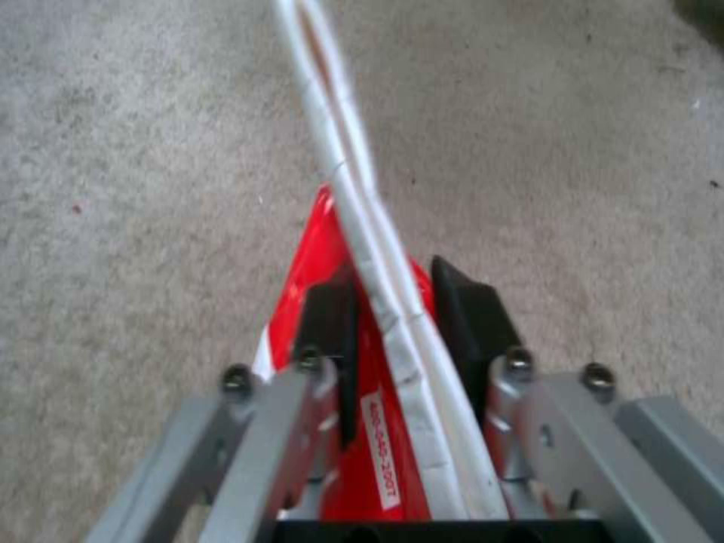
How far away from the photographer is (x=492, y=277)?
183 millimetres

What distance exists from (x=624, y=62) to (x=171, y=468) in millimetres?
307

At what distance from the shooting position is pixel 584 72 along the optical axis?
0.786ft

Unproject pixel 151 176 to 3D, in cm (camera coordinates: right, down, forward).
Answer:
(-11.3, -3.9, 19.6)

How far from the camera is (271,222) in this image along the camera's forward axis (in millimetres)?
191

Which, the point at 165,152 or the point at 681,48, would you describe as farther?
the point at 681,48

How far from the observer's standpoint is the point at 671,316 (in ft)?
0.583

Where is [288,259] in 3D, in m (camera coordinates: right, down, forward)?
(-0.037, -0.005, 0.184)

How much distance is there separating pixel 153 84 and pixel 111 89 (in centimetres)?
2.4

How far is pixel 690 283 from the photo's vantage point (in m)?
0.185

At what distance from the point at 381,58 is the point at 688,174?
0.627 ft

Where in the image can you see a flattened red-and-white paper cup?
(314, 256)

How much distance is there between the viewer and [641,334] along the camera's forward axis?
174 millimetres

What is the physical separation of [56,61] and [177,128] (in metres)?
0.088

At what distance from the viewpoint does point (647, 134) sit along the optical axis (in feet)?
0.728

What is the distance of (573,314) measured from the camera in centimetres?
17.7

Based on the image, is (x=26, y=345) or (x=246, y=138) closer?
(x=26, y=345)

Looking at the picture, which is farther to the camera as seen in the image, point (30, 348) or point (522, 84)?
point (522, 84)
